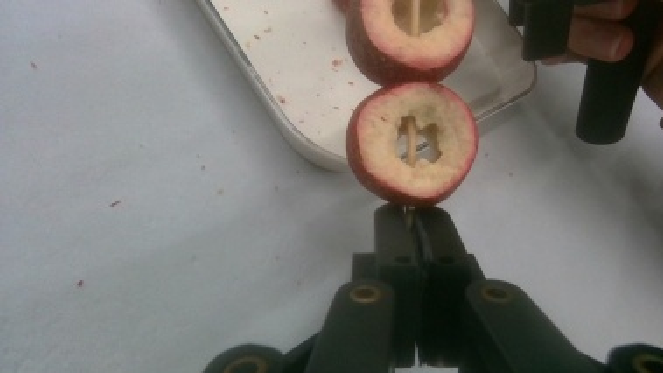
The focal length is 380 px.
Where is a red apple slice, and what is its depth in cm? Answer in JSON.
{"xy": [415, 182], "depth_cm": 9.2}
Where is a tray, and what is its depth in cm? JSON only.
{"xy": [282, 35], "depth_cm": 14.9}
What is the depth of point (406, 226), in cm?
9.3
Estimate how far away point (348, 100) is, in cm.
15.2
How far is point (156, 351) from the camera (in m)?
0.10
